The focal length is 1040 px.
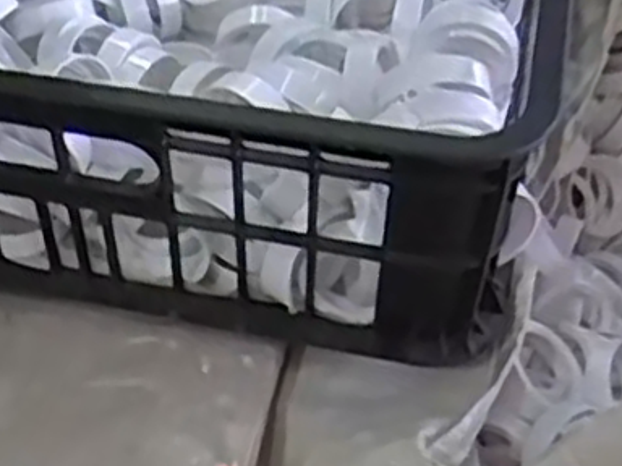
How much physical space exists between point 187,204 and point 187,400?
3.50 inches

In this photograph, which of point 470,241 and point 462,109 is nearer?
point 470,241

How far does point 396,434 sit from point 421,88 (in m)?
0.154

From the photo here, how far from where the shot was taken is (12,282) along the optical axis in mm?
504

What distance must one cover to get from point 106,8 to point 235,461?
29.2 cm

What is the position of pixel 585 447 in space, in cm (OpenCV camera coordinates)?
(11.5, 9.1, 45.2)

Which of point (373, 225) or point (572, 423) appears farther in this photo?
point (572, 423)

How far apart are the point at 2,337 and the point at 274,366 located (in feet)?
0.430

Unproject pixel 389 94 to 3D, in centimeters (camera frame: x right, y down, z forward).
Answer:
(3.5, -6.2, 47.9)

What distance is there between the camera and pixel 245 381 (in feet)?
1.558

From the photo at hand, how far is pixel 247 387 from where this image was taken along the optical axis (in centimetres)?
47.2

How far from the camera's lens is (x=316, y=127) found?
1.297 feet

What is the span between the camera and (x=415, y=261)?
442 mm

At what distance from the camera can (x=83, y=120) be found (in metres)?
0.423

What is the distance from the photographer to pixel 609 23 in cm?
64.4

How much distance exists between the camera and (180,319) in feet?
1.611

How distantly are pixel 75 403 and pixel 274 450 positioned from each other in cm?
9.5

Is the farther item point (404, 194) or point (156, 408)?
point (156, 408)

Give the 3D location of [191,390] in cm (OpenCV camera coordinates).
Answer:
(-5.5, 7.2, 47.2)

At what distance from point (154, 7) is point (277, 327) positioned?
0.232 metres

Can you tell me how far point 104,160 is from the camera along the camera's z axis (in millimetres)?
471
